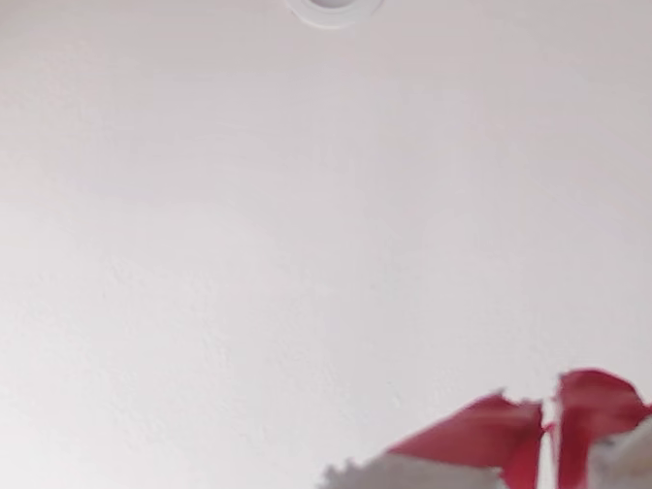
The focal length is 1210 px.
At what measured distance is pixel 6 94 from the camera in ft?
2.780

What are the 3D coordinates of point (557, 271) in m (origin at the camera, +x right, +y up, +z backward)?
(0.161, -0.019, -0.829)

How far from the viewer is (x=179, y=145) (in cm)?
84.3

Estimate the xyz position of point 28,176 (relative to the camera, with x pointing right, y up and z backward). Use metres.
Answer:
(-0.216, 0.047, -0.838)

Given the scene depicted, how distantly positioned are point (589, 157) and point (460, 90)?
4.11 inches

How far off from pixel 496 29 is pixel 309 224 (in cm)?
19.9

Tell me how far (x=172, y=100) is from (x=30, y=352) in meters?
0.208

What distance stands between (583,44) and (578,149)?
0.082m

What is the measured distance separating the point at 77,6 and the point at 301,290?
270 millimetres

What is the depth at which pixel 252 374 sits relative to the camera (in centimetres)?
81.7

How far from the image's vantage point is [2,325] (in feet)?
2.693

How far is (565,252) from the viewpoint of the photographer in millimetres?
831

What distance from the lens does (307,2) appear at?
0.863 m

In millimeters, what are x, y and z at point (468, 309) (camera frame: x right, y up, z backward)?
(97, -45, -824)

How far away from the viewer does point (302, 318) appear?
82.2 centimetres

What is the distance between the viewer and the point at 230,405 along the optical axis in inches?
32.01

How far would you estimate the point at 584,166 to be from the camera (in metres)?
0.843

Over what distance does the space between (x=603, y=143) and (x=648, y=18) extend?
0.107m
